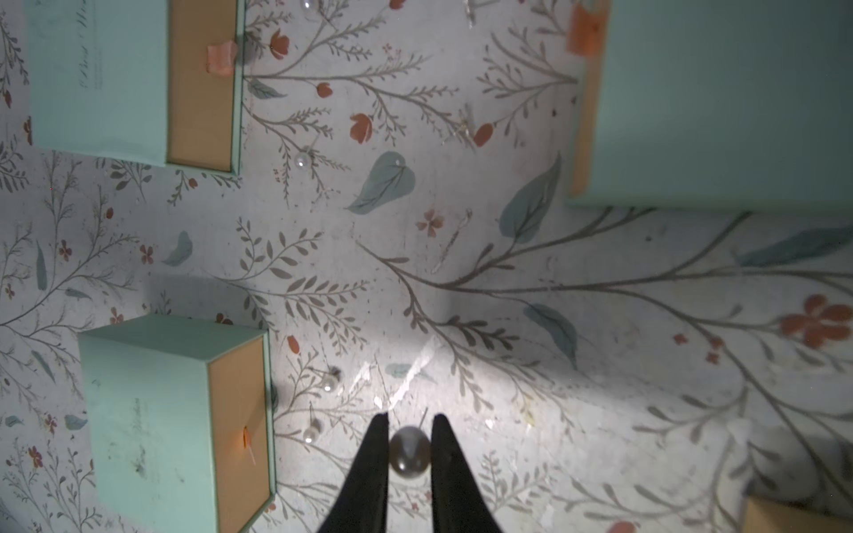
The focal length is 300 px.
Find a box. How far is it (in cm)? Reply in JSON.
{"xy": [176, 385], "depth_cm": 13.2}
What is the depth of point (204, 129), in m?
0.134
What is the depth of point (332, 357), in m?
0.148
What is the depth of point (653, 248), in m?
0.102
